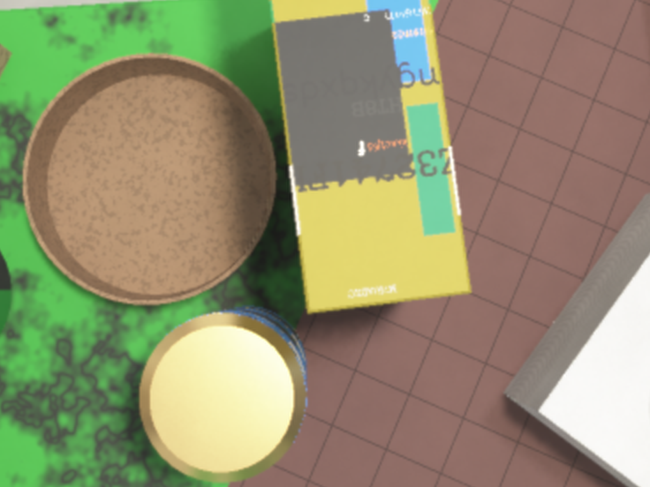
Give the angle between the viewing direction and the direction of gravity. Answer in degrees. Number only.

3

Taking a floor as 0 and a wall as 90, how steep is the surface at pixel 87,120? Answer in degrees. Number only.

0

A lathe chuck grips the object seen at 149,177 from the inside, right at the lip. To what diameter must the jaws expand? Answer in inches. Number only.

4.2

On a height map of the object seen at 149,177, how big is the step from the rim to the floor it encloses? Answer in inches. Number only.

0.9

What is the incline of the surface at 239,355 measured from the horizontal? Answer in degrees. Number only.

0

